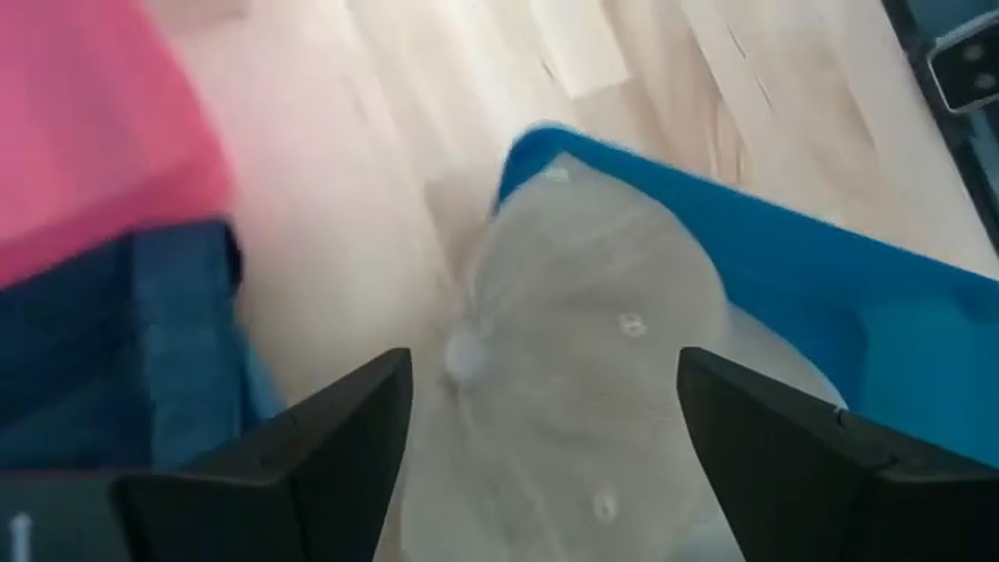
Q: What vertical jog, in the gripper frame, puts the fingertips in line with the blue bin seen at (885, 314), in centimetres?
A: The gripper's vertical error to the blue bin seen at (885, 314), expressed in its own frame, is 5.7 centimetres down.
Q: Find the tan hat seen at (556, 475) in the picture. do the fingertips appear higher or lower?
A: The fingertips are higher in the picture.
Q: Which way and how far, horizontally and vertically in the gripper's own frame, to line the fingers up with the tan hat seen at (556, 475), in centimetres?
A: The alignment correction needed for the tan hat seen at (556, 475) in the tool frame is 0.7 centimetres right and 5.6 centimetres down.
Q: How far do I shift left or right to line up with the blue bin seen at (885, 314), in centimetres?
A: Measured left/right from the fingertips, the blue bin seen at (885, 314) sits 20.7 centimetres right.
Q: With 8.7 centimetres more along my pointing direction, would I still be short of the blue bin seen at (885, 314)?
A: Yep.
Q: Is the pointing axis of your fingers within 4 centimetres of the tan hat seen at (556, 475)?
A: Nope.
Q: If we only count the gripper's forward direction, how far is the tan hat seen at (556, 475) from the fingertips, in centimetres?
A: The forward offset of the tan hat seen at (556, 475) from the gripper's fingertips along the gripper's pointing direction is 3.4 centimetres.
